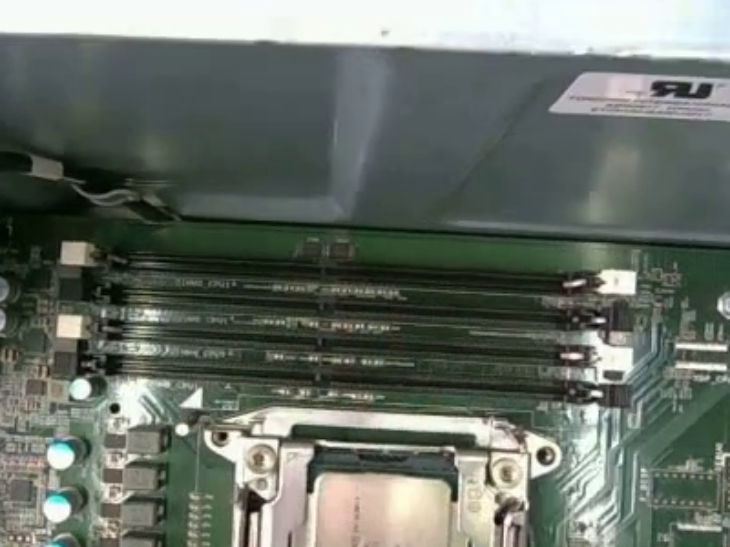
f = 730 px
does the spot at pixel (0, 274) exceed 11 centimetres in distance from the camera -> yep
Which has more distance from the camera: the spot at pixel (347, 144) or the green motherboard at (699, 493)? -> the green motherboard at (699, 493)
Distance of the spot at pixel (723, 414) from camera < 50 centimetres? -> yep
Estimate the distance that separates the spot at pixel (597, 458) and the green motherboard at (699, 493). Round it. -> about 3 centimetres
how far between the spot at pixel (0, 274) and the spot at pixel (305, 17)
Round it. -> about 18 centimetres
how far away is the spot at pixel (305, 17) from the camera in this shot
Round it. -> about 7 centimetres
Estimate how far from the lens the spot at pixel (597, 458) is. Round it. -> about 21 centimetres
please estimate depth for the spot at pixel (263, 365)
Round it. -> about 21 centimetres
